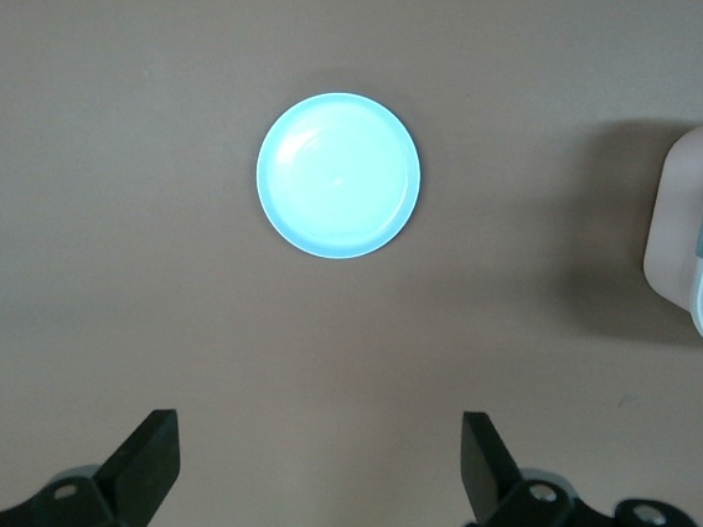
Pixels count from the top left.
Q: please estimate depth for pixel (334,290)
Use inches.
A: 23.2
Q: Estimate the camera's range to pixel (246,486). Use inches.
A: 25.6
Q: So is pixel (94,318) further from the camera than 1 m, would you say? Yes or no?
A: no
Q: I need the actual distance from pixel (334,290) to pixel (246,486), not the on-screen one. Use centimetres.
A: 30.2
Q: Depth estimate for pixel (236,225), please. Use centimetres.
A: 57.8
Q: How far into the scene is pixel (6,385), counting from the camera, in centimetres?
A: 63.6
